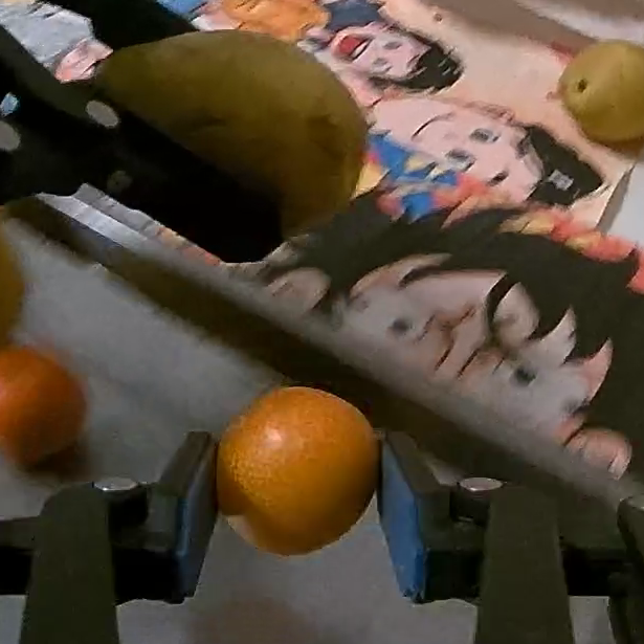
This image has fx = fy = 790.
Let me know the depth of the orange at (297, 458). Use centimetres. Say it as you would aloud.
=> Fourteen centimetres
Please work out how wide the orange at (297, 458) is. Use centimetres. Say it as you would aloud.
=> Three centimetres
